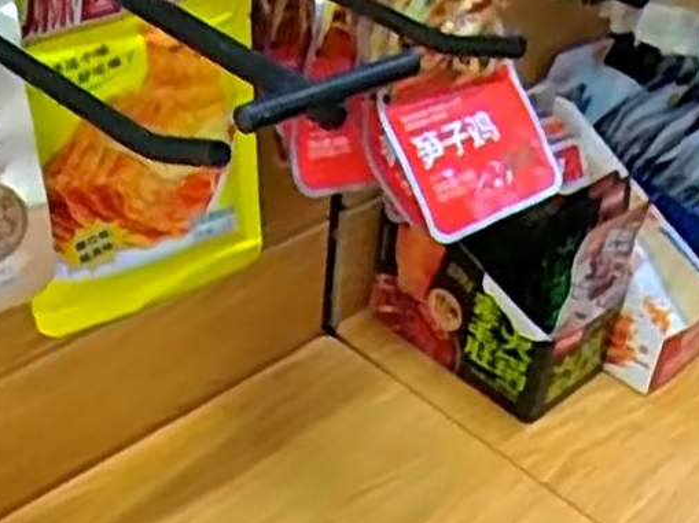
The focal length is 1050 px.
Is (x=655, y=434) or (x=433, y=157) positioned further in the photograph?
(x=655, y=434)

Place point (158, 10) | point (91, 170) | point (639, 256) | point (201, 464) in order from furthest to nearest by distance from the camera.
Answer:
1. point (639, 256)
2. point (201, 464)
3. point (91, 170)
4. point (158, 10)

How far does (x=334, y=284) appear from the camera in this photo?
70.4 centimetres

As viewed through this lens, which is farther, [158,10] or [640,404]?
[640,404]

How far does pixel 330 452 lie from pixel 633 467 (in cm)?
18.2

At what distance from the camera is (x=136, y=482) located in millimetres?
572

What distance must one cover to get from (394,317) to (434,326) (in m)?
0.039

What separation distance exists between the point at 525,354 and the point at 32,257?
1.077ft

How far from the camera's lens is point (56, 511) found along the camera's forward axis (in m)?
0.555

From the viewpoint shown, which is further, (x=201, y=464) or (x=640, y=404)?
(x=640, y=404)

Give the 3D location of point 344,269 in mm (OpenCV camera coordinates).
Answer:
(-4, 5, 693)

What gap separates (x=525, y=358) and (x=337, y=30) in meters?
0.273

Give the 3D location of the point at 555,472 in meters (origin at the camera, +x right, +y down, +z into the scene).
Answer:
(0.121, 0.124, 0.616)

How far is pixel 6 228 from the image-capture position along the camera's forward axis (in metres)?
0.380

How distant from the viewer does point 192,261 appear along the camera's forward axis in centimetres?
46.8

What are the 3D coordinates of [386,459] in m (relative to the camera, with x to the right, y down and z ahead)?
(0.022, 0.116, 0.615)

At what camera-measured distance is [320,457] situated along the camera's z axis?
1.988 ft

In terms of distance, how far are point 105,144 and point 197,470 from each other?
9.24 inches

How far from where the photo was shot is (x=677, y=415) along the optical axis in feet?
2.160

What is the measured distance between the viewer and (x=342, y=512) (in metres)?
0.579

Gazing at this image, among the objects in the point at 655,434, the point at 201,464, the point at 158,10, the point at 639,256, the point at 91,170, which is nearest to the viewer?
the point at 158,10

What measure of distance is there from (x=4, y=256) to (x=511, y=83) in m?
0.229

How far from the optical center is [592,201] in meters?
0.601
